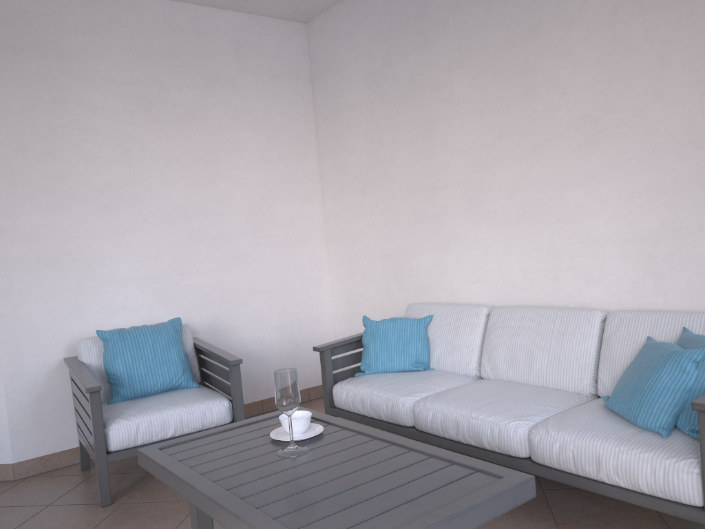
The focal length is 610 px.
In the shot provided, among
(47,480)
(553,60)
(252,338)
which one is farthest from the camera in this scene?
(252,338)

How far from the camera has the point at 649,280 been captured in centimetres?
278

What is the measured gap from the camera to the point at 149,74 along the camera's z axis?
399 centimetres

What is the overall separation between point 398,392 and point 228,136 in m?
2.27

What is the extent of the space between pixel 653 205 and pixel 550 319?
0.69m

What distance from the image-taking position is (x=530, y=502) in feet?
8.54

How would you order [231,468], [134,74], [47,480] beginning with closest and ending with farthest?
[231,468], [47,480], [134,74]

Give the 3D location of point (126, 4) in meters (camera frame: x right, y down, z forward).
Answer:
(-1.45, -1.67, 3.92)

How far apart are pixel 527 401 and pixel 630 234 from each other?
0.92 metres

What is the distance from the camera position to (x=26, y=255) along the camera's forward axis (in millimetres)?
3535

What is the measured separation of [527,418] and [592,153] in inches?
51.9

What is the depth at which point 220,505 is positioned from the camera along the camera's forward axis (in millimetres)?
1707

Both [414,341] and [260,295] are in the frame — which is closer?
[414,341]

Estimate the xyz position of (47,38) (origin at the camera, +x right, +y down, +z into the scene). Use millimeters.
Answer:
(-1813, -1346, 3633)

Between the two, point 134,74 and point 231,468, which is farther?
point 134,74

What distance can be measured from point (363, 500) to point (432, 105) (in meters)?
2.68

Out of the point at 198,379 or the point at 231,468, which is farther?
the point at 198,379

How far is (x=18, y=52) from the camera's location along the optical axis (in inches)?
139

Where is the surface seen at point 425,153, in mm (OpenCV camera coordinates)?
(457, -695, 3841)

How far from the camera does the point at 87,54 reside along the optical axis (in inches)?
148

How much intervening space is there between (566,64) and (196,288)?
8.74ft

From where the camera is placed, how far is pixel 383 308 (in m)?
4.32

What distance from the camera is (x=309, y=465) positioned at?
1972 millimetres
